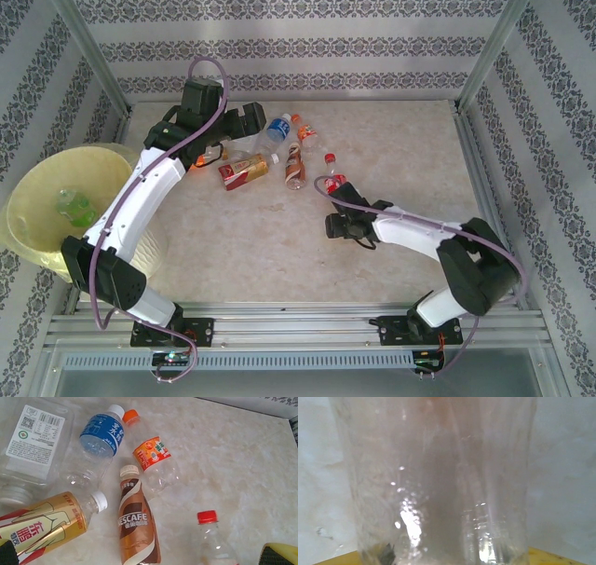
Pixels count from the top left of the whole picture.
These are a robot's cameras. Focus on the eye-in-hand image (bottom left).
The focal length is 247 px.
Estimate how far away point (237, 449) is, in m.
0.594
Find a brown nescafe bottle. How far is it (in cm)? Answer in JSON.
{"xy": [137, 527], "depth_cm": 35.8}
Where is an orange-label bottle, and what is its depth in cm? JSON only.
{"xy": [151, 455], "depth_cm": 41.9}
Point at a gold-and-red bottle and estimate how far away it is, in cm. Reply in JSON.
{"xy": [34, 527], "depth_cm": 29.6}
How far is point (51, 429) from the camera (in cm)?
36.5
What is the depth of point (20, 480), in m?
0.333
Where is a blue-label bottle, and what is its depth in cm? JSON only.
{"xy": [101, 433], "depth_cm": 38.5}
